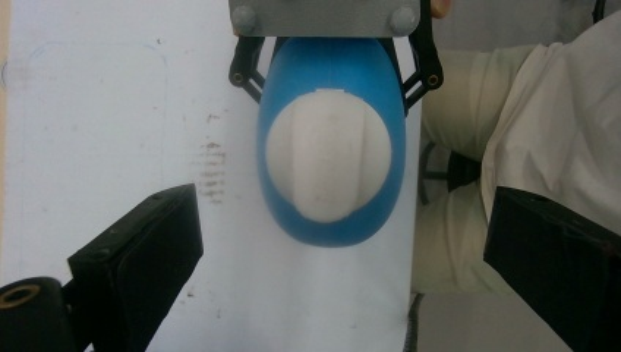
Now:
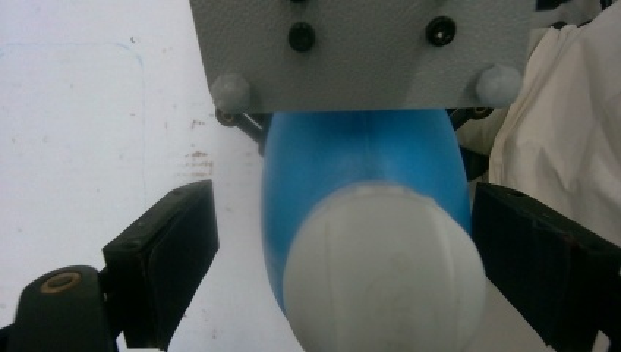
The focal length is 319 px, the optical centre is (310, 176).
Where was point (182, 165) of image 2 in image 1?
[197, 154]
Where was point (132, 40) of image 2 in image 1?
[158, 41]
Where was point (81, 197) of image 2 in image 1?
[103, 181]
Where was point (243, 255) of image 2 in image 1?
[249, 240]
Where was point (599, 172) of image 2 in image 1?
[579, 173]
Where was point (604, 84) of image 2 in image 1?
[584, 94]
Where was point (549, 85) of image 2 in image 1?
[536, 95]
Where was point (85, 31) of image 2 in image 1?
[117, 32]
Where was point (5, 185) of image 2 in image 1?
[35, 168]
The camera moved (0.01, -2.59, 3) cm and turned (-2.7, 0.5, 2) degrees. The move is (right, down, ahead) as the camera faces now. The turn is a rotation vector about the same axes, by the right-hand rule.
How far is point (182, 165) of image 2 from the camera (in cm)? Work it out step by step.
Match in image 1: (197, 154)
Lens distortion: small
With the camera's turn undone = (197, 154) rotated by (2.7, -0.5, -2) degrees = (192, 143)
Shift in y = 143 - 165 = -22 px
Pixels from centre = 143 - 176 = -33 px
Depth = (focal length · move down - pixels from centre · move ahead) / shift = (319 · (-2.59) - (-33) · 3) / (-22) = (-826.21 - (-99)) / (-22) = -727.21 / (-22) = 33.1 cm
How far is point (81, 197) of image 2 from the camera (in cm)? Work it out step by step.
Match in image 1: (103, 181)
Lens distortion: small
With the camera's turn undone = (103, 181) rotated by (2.7, -0.5, -2) degrees = (99, 173)
Shift in y = 173 - 197 = -24 px
Pixels from centre = 173 - 176 = -3 px
Depth = (focal length · move down - pixels from centre · move ahead) / shift = (319 · (-2.59) - (-3) · 3) / (-24) = (-826.21 - (-9)) / (-24) = -817.21 / (-24) = 34.1 cm
